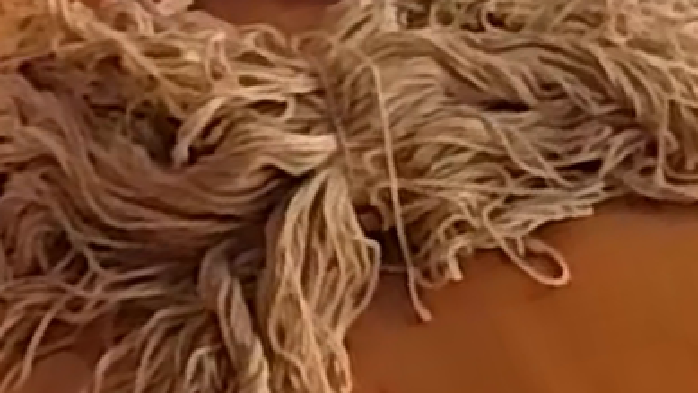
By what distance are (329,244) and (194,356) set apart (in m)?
0.071

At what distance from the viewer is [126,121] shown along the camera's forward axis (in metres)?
0.581

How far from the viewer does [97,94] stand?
23.17 inches

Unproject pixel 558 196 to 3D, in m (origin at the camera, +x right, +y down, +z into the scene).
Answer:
(0.093, 0.000, 0.591)

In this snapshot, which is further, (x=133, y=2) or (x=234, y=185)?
(x=133, y=2)

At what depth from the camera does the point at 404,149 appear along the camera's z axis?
22.44 inches

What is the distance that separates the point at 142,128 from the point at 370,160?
0.318 feet

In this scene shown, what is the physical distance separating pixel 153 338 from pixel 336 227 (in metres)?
0.086

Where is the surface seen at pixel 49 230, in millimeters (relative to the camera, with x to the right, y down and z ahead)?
(-124, 14, 571)

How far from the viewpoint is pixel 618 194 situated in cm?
60.1

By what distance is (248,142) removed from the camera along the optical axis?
0.558m

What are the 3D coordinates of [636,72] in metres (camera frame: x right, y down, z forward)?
(0.128, -0.055, 0.594)

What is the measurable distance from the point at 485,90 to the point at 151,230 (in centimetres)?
15.4

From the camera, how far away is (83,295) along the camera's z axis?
1.841 feet

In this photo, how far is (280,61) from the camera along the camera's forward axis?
1.897ft

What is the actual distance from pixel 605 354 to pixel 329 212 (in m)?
0.129

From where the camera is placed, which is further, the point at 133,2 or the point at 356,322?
the point at 133,2

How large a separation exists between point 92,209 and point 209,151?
53 millimetres

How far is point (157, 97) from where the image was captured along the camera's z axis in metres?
0.575

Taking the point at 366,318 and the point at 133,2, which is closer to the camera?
the point at 366,318

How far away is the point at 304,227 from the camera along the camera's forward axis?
55.1cm
